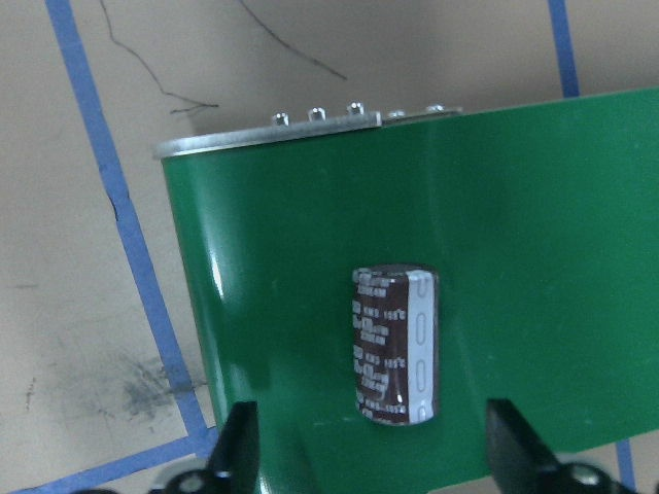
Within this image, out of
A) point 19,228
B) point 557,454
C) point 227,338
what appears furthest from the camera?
point 19,228

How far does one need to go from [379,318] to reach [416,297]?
1.6 centimetres

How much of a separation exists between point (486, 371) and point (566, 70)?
17.4cm

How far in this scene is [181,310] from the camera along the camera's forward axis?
242mm

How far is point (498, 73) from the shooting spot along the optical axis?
0.254 metres

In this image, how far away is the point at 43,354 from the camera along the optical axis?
233 millimetres

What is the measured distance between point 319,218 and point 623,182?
5.05 inches

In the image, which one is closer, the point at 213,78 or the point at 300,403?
the point at 300,403

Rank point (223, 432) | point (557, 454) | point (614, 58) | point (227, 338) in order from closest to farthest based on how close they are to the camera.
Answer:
point (223, 432), point (227, 338), point (557, 454), point (614, 58)

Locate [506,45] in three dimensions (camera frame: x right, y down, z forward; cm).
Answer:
(9.1, -10.6, 25.2)

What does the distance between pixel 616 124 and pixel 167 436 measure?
0.846 feet

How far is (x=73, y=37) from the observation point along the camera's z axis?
0.218 metres

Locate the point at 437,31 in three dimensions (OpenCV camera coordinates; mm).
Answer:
(53, -111, 245)

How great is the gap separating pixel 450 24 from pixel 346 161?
123 millimetres

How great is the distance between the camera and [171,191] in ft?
0.557

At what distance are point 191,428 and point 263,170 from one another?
0.155m

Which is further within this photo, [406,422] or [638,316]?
[638,316]

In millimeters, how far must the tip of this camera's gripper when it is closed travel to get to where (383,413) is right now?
23

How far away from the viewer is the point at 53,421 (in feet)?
0.781

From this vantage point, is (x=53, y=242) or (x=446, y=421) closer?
(x=446, y=421)

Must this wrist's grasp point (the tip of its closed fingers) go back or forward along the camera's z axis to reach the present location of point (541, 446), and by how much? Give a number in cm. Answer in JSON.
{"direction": "back", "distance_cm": 4.2}

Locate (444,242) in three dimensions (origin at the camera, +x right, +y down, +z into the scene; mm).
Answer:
(43, -1, 186)

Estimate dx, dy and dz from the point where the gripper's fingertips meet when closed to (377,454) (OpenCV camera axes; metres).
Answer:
(0.005, 0.025, 0.029)

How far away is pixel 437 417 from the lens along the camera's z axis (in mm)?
193

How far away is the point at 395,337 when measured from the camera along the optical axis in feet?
0.577

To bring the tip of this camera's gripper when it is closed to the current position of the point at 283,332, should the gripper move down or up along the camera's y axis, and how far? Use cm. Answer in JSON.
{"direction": "up", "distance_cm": 2.6}

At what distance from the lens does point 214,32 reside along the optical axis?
0.227 m
